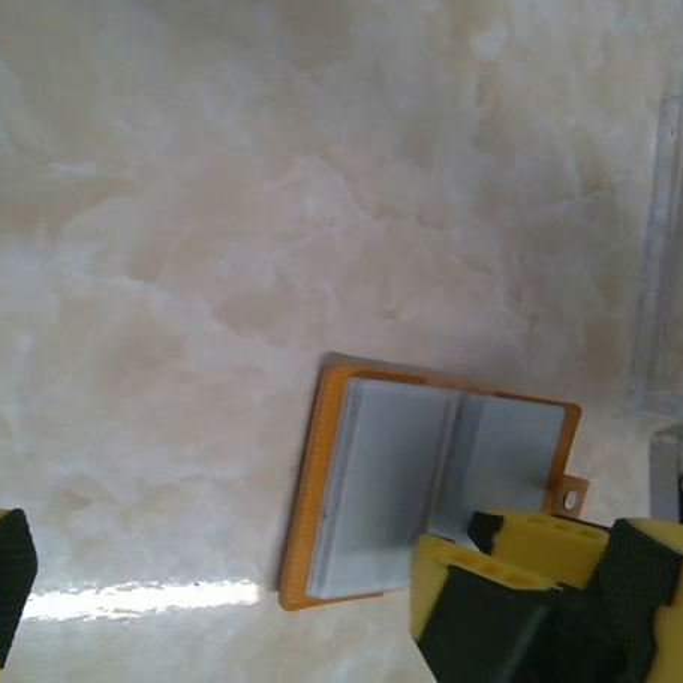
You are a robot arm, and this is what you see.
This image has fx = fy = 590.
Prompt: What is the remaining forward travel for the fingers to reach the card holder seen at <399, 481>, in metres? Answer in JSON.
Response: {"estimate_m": 0.137}

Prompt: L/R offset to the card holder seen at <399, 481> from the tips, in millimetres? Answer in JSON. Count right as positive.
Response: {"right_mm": 36}

